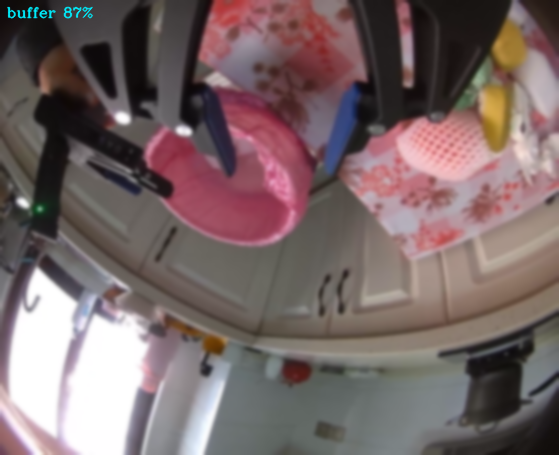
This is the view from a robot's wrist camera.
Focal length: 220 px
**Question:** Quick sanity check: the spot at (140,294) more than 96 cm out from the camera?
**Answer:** No.

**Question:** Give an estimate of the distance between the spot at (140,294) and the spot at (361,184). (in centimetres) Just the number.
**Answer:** 59.8

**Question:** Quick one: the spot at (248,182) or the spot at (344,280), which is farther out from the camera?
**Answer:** spot at (344,280)

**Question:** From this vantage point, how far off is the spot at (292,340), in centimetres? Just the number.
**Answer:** 52.7

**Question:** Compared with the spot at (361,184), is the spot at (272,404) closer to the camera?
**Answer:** No.

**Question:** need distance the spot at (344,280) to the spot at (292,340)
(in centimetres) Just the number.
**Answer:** 21.9

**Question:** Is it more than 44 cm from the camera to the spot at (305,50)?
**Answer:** No.

